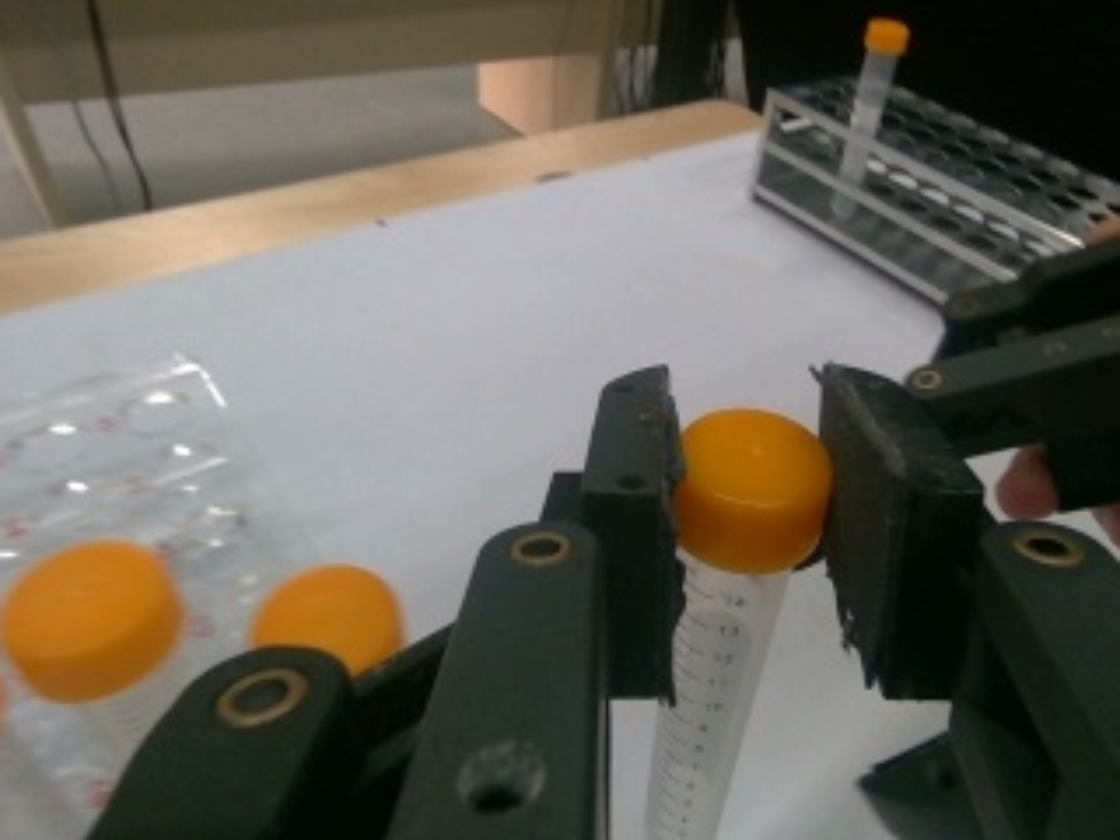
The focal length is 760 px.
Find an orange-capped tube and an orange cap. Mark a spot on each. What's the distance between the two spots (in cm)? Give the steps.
Orange-capped tube: at (330, 610), depth ≈ 11.1 cm
Orange cap: at (92, 610), depth ≈ 10.5 cm
Offset in the image plane ≈ 3.1 cm
Depth offset = 11.1 - 10.5 = 0.6 cm
Straight-line distance = √(offset in the image plane² + depth offset²) = √(3.1² + 0.6²) = 3.2 cm
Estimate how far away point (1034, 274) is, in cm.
15.6
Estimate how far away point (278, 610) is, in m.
0.110
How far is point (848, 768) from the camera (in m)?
0.231
